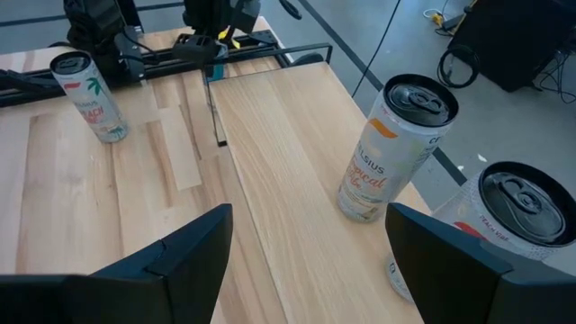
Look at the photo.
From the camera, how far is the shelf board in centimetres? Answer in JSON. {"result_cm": 36.7}
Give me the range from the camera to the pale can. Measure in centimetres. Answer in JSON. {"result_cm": 21.9}
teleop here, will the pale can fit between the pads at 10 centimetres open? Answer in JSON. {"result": true}
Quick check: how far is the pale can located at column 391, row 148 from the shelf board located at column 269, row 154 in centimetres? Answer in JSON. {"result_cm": 17.8}
